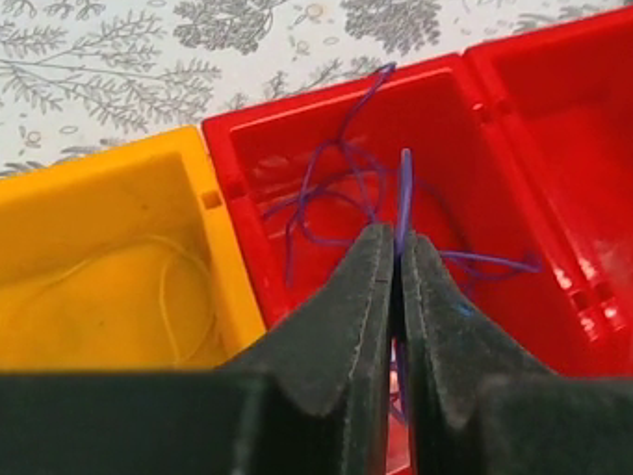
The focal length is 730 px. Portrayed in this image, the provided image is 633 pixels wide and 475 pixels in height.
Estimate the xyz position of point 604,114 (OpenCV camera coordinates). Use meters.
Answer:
(0.165, -0.070, 0.396)

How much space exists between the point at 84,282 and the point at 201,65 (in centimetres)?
13.0

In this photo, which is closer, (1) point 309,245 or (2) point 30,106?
(1) point 309,245

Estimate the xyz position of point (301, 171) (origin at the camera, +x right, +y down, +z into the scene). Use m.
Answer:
(-0.006, -0.031, 0.340)

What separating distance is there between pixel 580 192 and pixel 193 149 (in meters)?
0.209

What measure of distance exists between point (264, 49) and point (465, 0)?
0.126 m

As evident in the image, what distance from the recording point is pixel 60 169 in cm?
28.7

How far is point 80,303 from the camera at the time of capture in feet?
1.136

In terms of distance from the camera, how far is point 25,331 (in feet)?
1.116

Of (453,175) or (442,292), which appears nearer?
(442,292)

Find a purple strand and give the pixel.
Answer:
(403, 182)

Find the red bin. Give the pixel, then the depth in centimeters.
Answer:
[325,101], 30.4 centimeters

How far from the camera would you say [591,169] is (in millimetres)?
385

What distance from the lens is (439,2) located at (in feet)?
1.384

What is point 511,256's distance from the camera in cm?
31.3

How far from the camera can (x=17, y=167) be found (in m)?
0.372

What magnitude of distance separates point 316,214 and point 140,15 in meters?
0.154

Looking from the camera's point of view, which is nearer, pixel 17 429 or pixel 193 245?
pixel 17 429

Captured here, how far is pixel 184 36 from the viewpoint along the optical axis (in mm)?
403
